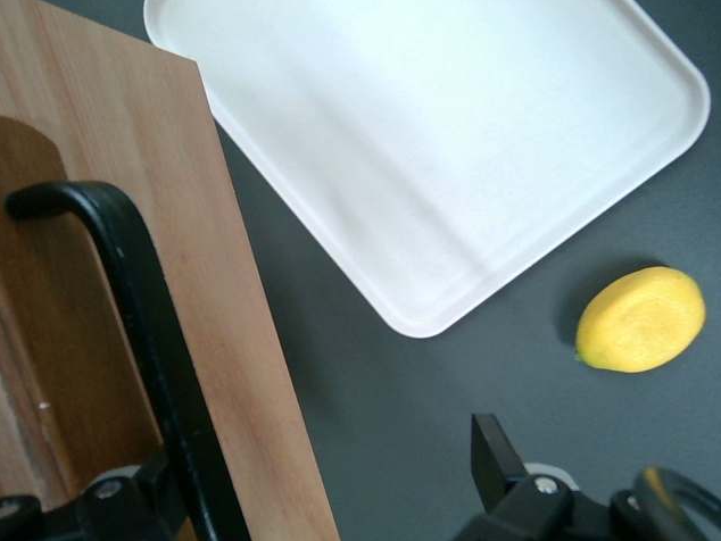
The handle at 146,327 is at a depth of 10.5 centimeters.
The actual distance between the spot at 86,84 and the handle at 146,327 is close to 10.1 centimeters.
Relative to the camera, the spot at 384,266 sits at a depth of 36.7 centimeters.
The vector from the spot at 384,266 to the spot at 569,388 has a length of 17.5 centimeters.
Going straight from the spot at 593,39 to the spot at 662,330 covers 19.6 centimeters.
In this image, the depth of the spot at 569,388 is roughly 34.0 centimeters.
The distance from the spot at 223,398 to the spot at 394,200 is 22.5 centimeters.
